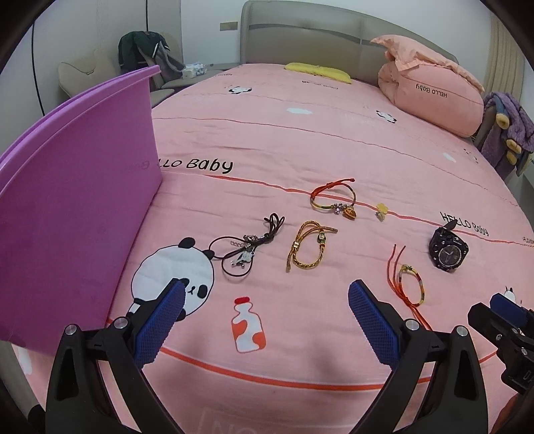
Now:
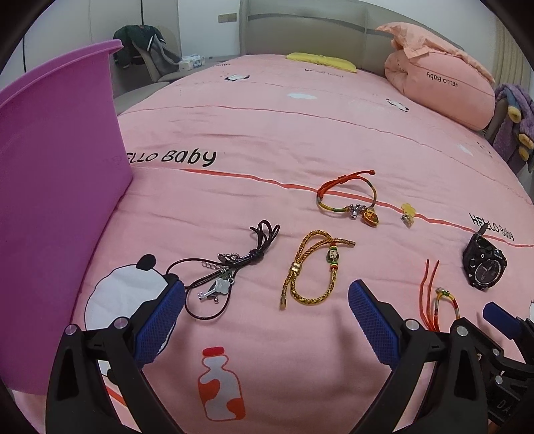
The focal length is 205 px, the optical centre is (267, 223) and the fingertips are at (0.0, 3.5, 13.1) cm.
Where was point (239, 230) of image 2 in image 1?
[254, 220]
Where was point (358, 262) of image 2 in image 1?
[340, 243]
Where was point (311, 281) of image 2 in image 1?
[306, 254]
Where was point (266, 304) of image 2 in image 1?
[277, 268]
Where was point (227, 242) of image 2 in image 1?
[246, 228]
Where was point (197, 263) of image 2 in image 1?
[227, 242]
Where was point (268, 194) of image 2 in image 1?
[274, 195]
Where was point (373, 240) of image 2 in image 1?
[352, 229]
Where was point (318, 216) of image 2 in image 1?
[311, 211]
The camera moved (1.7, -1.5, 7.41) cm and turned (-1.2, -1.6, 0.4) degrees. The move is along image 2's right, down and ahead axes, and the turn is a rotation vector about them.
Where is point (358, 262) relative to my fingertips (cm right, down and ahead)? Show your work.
Same point in image 1: (340, 243)
Lens distortion: too large to triangulate
Depth ~ 15.8 cm
Right of the camera ~ 7.7 cm
Down from the camera ~ 3.3 cm
From the fingertips = (right, down, depth) - fingertips = (7.7, 3.3, 15.8) - (0.0, 3.5, 13.1) = (7.7, -0.2, 2.7) cm
Would closing now pinch that exact spot? no
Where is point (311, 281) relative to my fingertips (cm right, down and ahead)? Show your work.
Same point in image 1: (306, 254)
Lens distortion: small
Without the rotation = (306, 254) rotated by (1.2, 1.6, -0.4) degrees = (312, 249)
Disparity in y = 249 - 281 = -32 px
Pixels from centre = 249 - 223 = 26 px
Depth = (focal length * move down - pixels from centre * move ahead) / disparity = (205 * (-1.5) - 26 * 7.41) / (-32) = (-307.5 - 192.66) / (-32) = -500.16 / (-32) = 15.6 cm
Right of the camera ~ 3.5 cm
Down from the camera ~ 4.7 cm
From the fingertips = (right, down, depth) - fingertips = (3.5, 4.7, 15.6) - (0.0, 3.5, 13.1) = (3.5, 1.2, 2.5) cm
Would closing now pinch that exact spot? no
